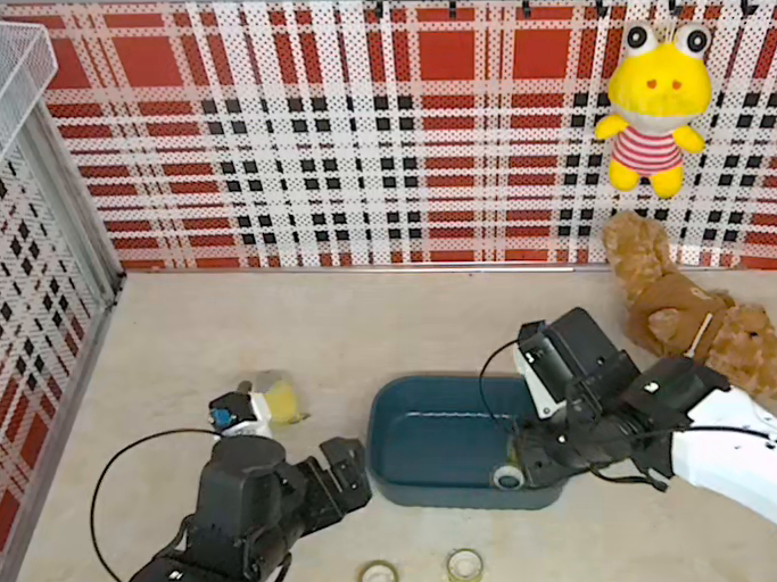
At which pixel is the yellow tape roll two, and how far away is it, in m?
(464, 567), 0.939 m
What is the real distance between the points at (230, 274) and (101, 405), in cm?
27.7
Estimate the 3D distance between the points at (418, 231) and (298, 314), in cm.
22.0
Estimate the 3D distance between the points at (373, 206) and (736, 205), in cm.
52.9
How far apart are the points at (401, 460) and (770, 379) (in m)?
0.465
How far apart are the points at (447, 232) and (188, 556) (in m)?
0.737
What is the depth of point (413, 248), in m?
1.283
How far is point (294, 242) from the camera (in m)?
1.268
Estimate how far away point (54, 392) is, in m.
1.141
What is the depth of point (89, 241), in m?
1.183
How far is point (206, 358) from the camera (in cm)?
115.5
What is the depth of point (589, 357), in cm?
65.7
